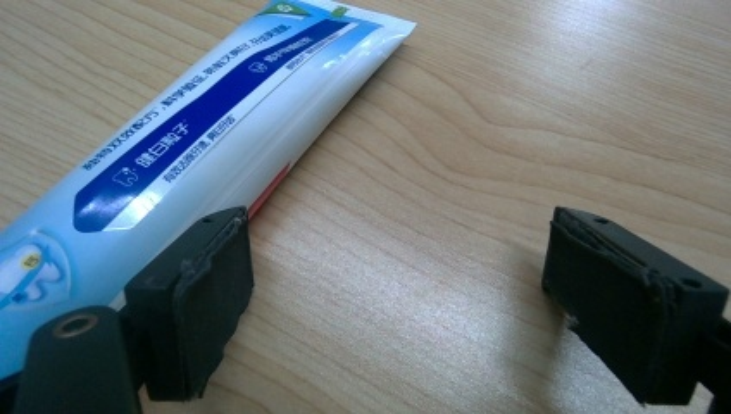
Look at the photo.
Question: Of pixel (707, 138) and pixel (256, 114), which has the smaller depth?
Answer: pixel (256, 114)

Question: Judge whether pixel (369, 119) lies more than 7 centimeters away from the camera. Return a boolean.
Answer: true

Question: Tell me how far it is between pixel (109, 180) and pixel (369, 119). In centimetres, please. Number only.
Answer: 8.0

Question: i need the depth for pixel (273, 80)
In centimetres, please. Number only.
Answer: 10.8

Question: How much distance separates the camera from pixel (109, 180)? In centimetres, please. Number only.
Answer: 8.3

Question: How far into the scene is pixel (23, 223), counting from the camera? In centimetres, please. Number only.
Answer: 7.7

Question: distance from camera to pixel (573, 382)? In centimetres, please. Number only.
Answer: 9.2

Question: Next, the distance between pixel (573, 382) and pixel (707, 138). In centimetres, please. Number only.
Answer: 9.9

